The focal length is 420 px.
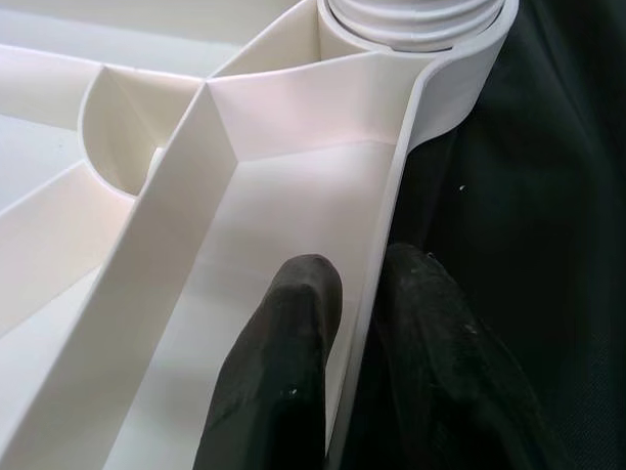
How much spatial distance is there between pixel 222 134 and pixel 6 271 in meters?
0.081

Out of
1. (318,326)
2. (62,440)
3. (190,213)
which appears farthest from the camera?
(190,213)

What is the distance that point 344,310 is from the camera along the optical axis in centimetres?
11.4

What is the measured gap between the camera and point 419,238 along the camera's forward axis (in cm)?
12.8

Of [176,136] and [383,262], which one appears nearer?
[383,262]

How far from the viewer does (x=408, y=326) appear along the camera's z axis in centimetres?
6.9

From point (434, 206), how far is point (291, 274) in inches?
2.80

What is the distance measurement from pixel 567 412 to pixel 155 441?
0.345 feet

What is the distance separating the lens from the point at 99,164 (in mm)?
135

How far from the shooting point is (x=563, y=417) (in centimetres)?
9.8

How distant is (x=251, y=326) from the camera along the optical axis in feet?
0.233

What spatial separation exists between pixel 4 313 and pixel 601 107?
0.703 feet

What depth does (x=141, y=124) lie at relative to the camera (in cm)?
15.7

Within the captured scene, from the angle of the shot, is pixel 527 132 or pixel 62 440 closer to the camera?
pixel 62 440

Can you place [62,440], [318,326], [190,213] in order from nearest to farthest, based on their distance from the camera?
1. [318,326]
2. [62,440]
3. [190,213]

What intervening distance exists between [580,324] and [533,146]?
6.1 centimetres

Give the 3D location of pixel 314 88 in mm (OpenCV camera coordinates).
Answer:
(1, -47, 135)

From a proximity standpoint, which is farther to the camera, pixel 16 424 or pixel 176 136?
pixel 176 136

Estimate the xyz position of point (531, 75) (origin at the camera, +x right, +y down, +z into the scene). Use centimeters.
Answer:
(8.0, -5.9, 15.1)

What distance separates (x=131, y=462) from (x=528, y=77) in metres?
0.179

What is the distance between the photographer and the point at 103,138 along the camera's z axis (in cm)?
14.3

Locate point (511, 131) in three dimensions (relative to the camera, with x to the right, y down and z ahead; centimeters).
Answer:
(6.9, -3.6, 14.3)

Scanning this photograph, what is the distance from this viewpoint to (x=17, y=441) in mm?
88
